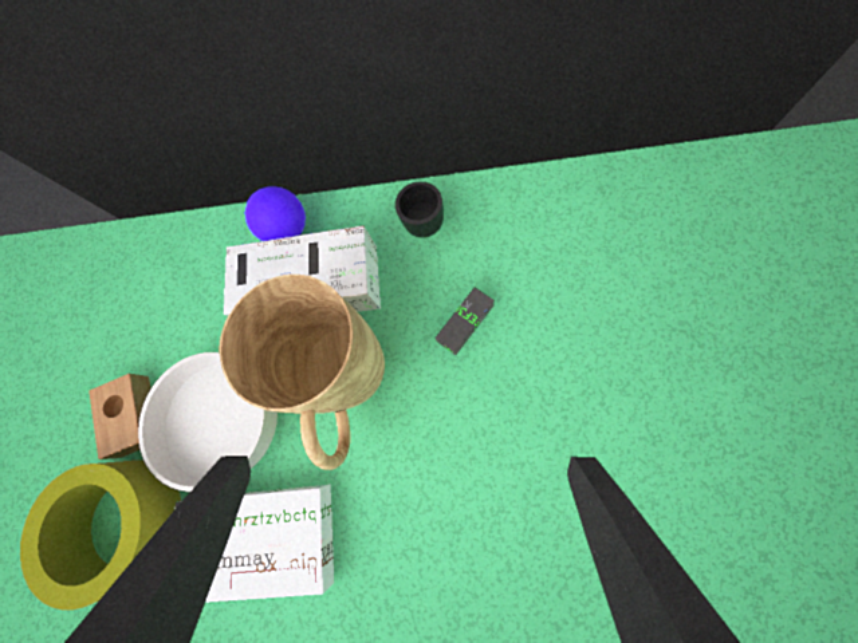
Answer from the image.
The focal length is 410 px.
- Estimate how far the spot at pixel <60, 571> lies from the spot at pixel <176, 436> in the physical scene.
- Approx. 0.13 m.
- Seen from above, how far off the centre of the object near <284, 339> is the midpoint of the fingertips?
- Approx. 0.13 m.
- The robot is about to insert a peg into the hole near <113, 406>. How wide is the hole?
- Approx. 0.02 m.
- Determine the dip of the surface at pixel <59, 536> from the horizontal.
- Approx. 90°.
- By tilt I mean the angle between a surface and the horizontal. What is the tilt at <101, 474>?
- Approx. 0°.
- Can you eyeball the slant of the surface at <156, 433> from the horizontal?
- Approx. 84°.
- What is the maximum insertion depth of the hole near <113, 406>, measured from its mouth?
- Approx. 0.01 m.
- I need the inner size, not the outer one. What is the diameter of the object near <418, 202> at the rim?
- Approx. 0.04 m.
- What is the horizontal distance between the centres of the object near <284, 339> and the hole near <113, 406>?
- Approx. 0.22 m.
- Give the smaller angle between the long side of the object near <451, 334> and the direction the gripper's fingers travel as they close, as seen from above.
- Approx. 52°.
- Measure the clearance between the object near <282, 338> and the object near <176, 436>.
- Approx. 0.03 m.
